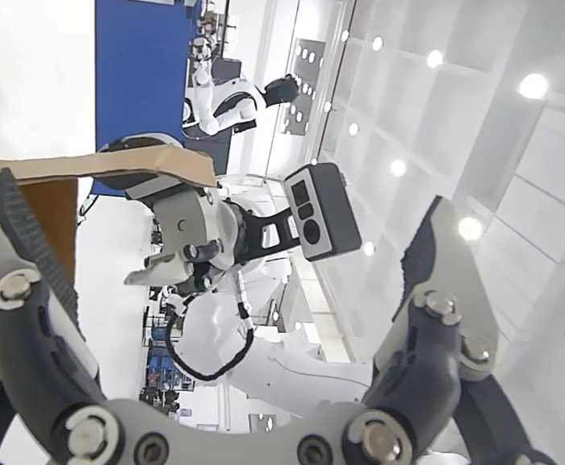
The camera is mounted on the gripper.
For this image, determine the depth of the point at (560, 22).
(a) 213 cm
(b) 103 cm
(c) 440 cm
(c) 440 cm
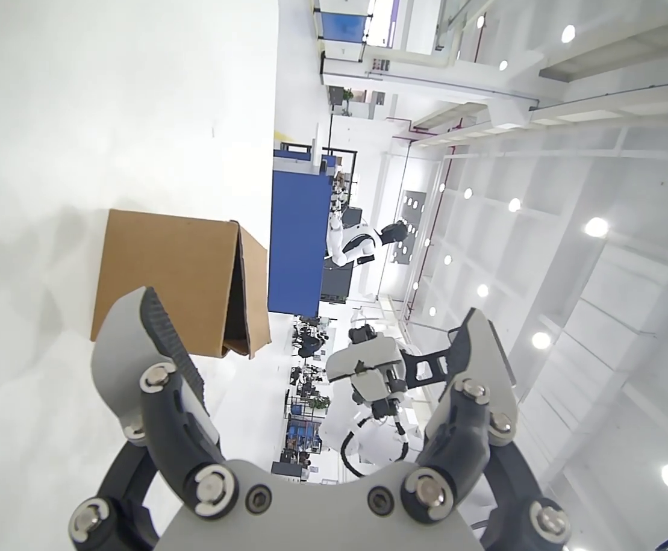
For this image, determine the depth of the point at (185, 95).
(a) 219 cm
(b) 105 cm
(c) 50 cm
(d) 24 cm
(d) 24 cm
